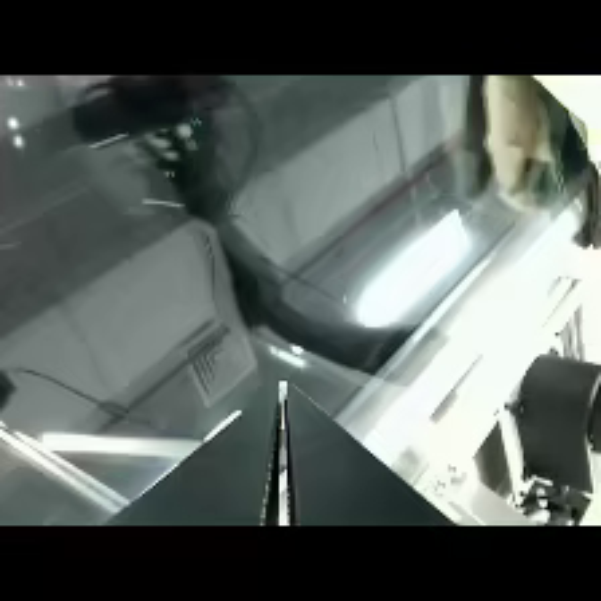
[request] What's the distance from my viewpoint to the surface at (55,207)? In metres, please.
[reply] ~0.301 m
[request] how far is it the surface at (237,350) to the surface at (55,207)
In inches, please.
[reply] ~6.0 in
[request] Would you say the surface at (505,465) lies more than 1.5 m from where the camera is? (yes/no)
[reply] No
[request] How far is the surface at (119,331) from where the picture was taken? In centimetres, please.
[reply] ~34.3 cm
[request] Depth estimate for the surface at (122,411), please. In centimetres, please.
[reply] ~35.4 cm
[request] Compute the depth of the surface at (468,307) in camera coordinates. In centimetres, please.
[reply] ~61.7 cm
